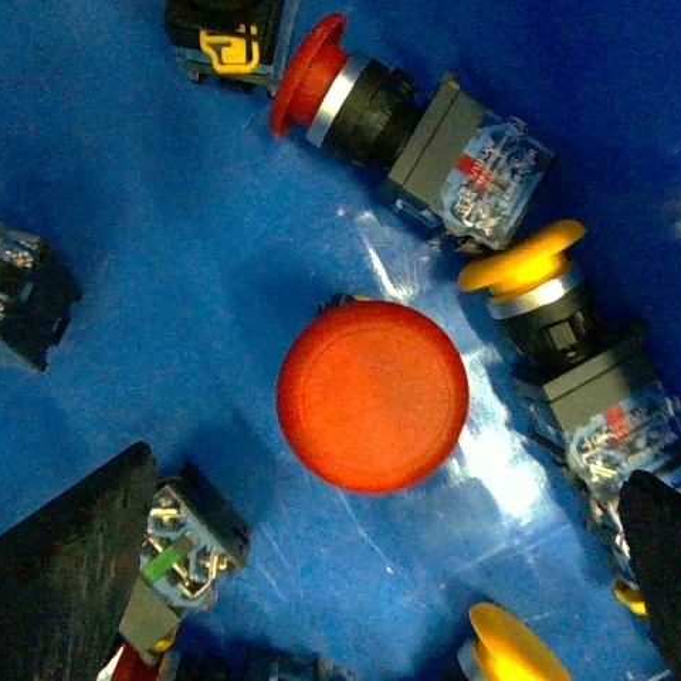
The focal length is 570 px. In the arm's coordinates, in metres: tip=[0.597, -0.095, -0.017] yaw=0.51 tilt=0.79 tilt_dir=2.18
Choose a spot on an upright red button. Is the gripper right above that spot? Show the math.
Upright red button: at (372, 393)
Spot straight below the gripper: (383, 469)
Offset right in the image: about -0.002 m
Offset up in the image: about 0.014 m
Image right, in the arm's axes = (cos(yaw), sin(yaw)) = (cos(0.51), sin(0.51)) = (0.873, 0.488)
Image up, in the arm's axes = (-sin(yaw), cos(yaw)) = (-0.488, 0.873)
Move = offset right * image right + offset up * image up = -0.002 * (0.873, 0.488) + 0.014 * (-0.488, 0.873) = (-0.009, 0.011) m
Target = tip + move = (0.597, -0.095) + (-0.009, 0.011) = (0.588, -0.084) m
Distance to move = sqrt((-0.009)^2 + 0.011^2) = 0.014 m
Lined up (within 0.02 m)? 0.014 < 0.02, so yes
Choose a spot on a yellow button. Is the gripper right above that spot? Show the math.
Yellow button: at (528, 267)
Spot straight below the gripper: (383, 469)
Offset right in the image: about 0.037 m
Offset up in the image: about 0.054 m
Image right, in the arm's axes = (cos(yaw), sin(yaw)) = (cos(0.51), sin(0.51)) = (0.873, 0.488)
Image up, in the arm's axes = (-sin(yaw), cos(yaw)) = (-0.488, 0.873)
Move = offset right * image right + offset up * image up = 0.037 * (0.873, 0.488) + 0.054 * (-0.488, 0.873) = (0.006, 0.065) m
Target = tip + move = (0.597, -0.095) + (0.006, 0.065) = (0.603, -0.030) m
Distance to move = sqrt(0.006^2 + 0.065^2) = 0.065 m
Lined up (within 0.02 m)? 0.065 >= 0.02, so no
